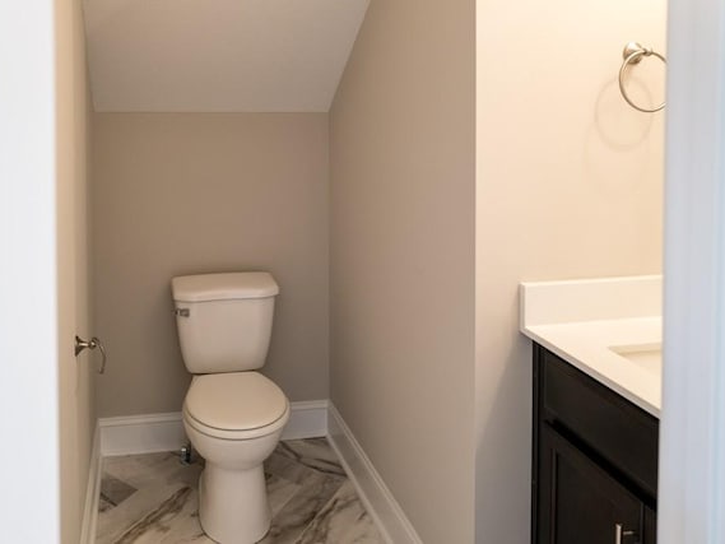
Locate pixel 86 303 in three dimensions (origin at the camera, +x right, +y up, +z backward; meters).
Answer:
(-0.85, -0.10, -2.78)

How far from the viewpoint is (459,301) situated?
7.00 feet

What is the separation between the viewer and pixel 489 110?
6.53ft

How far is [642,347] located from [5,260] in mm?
1363

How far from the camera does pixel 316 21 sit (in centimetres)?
297

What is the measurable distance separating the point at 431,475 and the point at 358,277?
952mm

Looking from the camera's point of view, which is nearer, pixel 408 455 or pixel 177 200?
pixel 408 455

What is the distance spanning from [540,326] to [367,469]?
1.21 meters

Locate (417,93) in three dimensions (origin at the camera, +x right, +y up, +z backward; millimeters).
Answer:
(146, 476, -2397)

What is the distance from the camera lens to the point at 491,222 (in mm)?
2020

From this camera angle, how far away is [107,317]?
11.5 feet

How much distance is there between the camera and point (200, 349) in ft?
10.8

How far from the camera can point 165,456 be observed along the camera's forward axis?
358 cm

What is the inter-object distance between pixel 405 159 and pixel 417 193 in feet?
0.48

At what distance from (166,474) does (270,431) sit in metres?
0.82

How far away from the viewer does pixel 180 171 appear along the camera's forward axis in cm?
348

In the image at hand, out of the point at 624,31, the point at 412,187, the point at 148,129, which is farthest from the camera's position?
the point at 148,129

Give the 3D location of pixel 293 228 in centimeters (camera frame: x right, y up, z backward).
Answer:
(-28, 17, -361)

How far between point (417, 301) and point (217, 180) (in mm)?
1364

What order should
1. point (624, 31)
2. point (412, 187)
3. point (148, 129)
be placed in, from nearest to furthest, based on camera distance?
point (624, 31) → point (412, 187) → point (148, 129)

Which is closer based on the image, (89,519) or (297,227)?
(89,519)

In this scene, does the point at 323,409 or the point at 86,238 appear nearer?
the point at 86,238

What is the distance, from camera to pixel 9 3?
1.06 m
